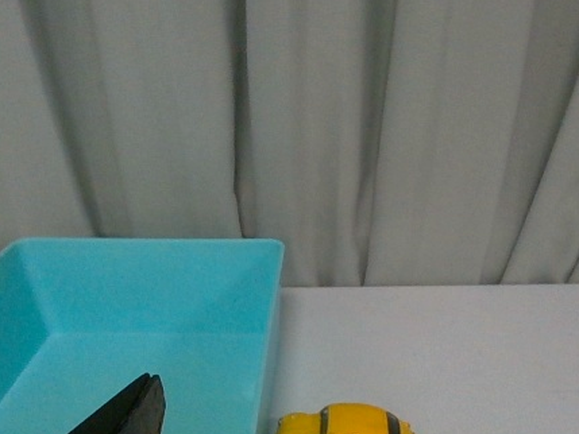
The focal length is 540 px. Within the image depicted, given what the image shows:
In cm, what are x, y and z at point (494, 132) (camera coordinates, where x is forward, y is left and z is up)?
(48.5, -18.6, 7.6)

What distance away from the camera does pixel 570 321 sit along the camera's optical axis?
0.524m

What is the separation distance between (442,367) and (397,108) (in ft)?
0.771

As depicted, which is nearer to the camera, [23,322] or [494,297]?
[23,322]

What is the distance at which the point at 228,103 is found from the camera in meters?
0.484

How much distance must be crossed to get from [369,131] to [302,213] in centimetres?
10.4

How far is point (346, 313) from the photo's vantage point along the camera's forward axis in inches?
21.51

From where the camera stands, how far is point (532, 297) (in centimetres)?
56.4

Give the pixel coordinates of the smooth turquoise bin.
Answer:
[149, 290]

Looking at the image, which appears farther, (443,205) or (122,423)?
(443,205)

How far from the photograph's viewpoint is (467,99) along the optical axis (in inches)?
18.48

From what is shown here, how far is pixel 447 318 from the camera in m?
0.533

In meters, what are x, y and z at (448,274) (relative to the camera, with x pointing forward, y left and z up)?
(0.580, -0.175, -0.063)

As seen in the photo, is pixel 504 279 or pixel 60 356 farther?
pixel 504 279

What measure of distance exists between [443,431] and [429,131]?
0.259 metres

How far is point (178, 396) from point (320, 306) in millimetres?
178

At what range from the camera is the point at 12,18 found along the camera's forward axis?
44.9cm

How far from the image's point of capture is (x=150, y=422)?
9.3 centimetres
